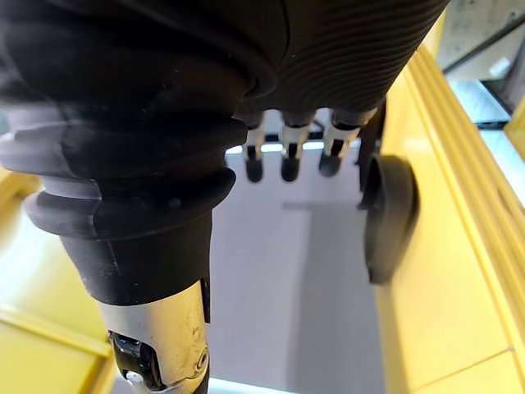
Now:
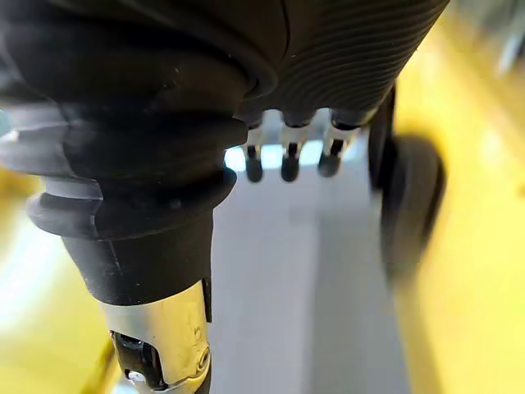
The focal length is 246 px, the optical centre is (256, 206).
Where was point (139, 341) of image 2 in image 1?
on the gripper
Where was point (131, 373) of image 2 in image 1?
on the gripper
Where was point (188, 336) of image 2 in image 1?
on the gripper
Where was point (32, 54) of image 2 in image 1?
on the gripper
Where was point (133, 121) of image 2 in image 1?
on the gripper
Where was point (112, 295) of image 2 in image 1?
on the gripper
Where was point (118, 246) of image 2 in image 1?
on the gripper
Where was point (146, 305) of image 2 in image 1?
on the gripper
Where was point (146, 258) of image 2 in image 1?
on the gripper
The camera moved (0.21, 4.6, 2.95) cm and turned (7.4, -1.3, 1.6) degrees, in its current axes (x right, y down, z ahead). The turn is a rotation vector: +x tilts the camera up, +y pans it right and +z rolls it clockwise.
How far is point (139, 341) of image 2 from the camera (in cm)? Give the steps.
Match in image 1: it moves with the camera, so can't triangulate
Estimated depth ≈ 8.2 cm
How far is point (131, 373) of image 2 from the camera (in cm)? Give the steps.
Match in image 1: it moves with the camera, so can't triangulate
Estimated depth ≈ 8.8 cm
